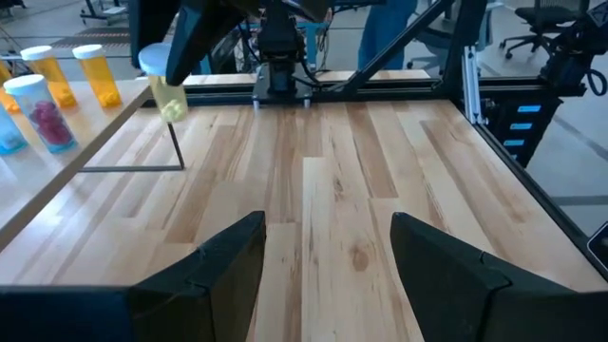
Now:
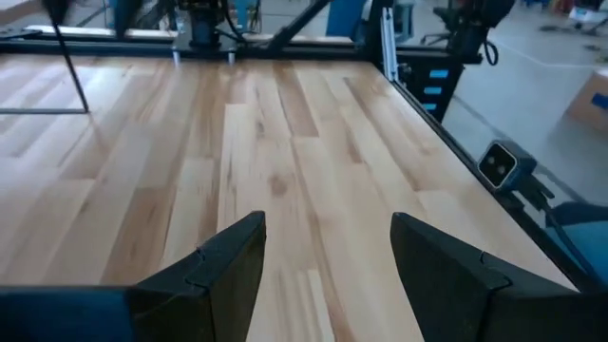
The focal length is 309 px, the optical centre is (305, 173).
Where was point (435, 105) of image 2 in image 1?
[523, 142]
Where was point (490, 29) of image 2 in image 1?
[595, 57]
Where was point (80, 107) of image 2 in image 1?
[177, 164]
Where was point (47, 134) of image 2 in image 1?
[154, 193]
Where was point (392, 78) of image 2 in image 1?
[475, 120]
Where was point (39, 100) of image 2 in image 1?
[145, 156]
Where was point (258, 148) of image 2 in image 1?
[337, 211]
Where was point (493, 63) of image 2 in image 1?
[600, 93]
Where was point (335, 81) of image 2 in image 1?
[412, 125]
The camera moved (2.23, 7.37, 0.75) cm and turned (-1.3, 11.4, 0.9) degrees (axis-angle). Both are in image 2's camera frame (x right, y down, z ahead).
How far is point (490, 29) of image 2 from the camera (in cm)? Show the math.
In image 1: (595, 57)
Lens distortion: small
Corrected for the turn = (595, 57) rotated by (1.3, -11.4, -0.9) degrees = (497, 63)
Parallax in y = 63 - 29 = 34 px
Pixels from centre = 63 - 173 = -110 px
Depth = (focal length · move down - pixels from centre · move ahead) / parallax = (309 · 7.37 - (-110) · 0.75) / 34 = (2277.33 - (-82.5)) / 34 = 2359.83 / 34 = 69.4 cm
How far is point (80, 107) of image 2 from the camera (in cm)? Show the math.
In image 1: (177, 164)
Lens distortion: small
Corrected for the turn = (177, 164) rotated by (1.3, -11.4, -0.9) degrees = (97, 158)
Parallax in y = 158 - 107 = 51 px
Pixels from centre = 158 - 173 = -15 px
Depth = (focal length · move down - pixels from centre · move ahead) / parallax = (309 · 7.37 - (-15) · 0.75) / 51 = (2277.33 - (-11.25)) / 51 = 2288.58 / 51 = 44.9 cm
